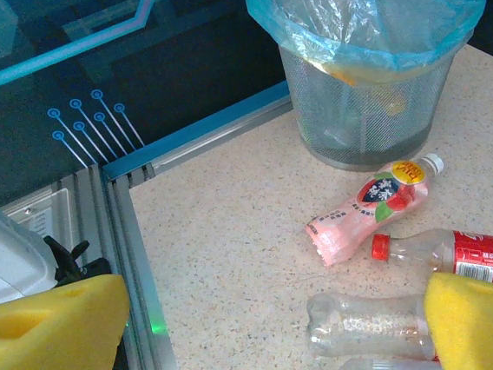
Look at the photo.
Prompt: In this wrist-cam shot, is the red-capped bottle at [459, 253] on the left or the right side of the fingers? Return JSON.
Response: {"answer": "right"}

Prompt: In this image, how far are the gripper's fingertips from the pink bottle at [364, 214], in centimetres? Return JSON.
Response: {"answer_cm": 32.9}

Prompt: Gripper needs to face the crushed bottle at [372, 322]. What's the shift across and up/down, in centimetres? Return JSON. Count right and down as positive.
Response: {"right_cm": 10.6, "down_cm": 23.2}

Prompt: Let me know the depth of the red-capped bottle at [459, 253]. (Unit: centimetres) Return JSON.
Response: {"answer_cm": 34.9}

